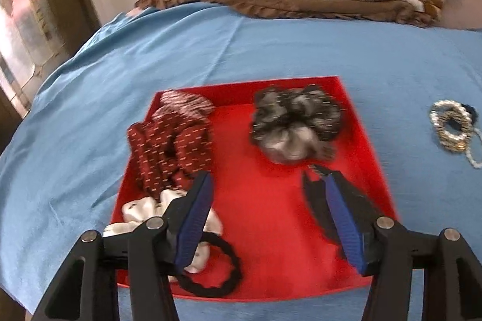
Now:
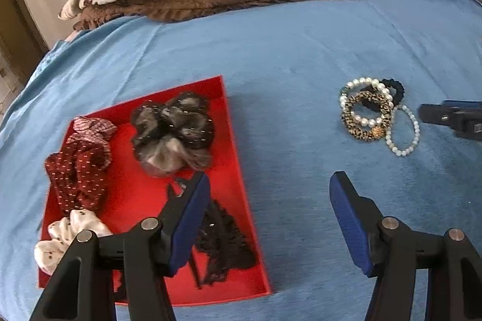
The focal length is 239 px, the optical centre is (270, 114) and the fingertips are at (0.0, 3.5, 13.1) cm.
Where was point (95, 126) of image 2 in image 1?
[193, 102]
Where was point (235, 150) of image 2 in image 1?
[367, 146]
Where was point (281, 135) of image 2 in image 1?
[388, 139]
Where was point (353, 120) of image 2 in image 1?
[444, 134]
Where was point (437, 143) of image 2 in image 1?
out of view
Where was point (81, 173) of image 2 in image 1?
[186, 149]
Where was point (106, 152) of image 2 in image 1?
[210, 131]
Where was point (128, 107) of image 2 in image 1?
[234, 90]
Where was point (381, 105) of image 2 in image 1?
[462, 124]
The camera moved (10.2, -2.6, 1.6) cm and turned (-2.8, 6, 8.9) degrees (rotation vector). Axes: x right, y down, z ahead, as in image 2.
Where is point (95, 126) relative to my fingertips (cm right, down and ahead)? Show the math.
In image 1: (193, 102)
Lens distortion: too large to triangulate
Estimated depth ≈ 24.3 cm
Right of the camera ≈ -22.3 cm
Down from the camera ≈ 1.6 cm
Offset = (right, down, depth) - fingertips = (-22.3, 1.6, 24.3) - (0.0, 3.5, 13.1) = (-22.3, -1.9, 11.2) cm
Between the fingers? no
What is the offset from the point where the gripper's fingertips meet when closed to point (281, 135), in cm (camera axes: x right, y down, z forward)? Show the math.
In image 1: (388, 139)
Lens distortion: too large to triangulate
Estimated depth ≈ 25.2 cm
Right of the camera = (x - centre x) · depth / focal length = (281 - 270) · 25.2 / 239 = 1.2 cm
Down from the camera = (y - centre y) · depth / focal length = (135 - 114) · 25.2 / 239 = 2.2 cm
Offset = (right, down, depth) - fingertips = (1.2, 2.2, 25.2) - (0.0, 3.5, 13.1) = (1.2, -1.3, 12.1) cm
Between the fingers? no
